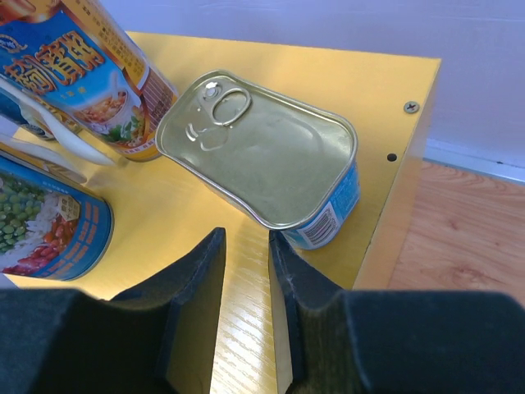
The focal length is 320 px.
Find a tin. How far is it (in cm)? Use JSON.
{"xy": [276, 153], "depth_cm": 13.9}
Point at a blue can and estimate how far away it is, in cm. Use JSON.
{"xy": [55, 223], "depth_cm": 17.9}
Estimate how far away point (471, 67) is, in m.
0.362
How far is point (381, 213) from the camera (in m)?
0.161
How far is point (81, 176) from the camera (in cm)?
22.6
